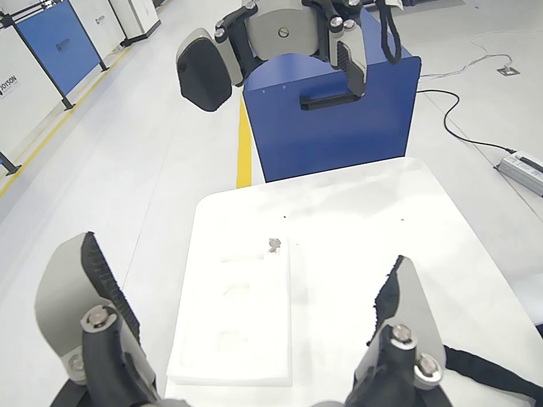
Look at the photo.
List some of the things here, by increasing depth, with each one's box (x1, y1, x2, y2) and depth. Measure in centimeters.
1. small grey metal part: [414, 353, 444, 388]; 7.5 cm
2. small grey metal part: [81, 305, 116, 333]; 8.0 cm
3. blue partition panel: [18, 2, 99, 94]; 352.6 cm

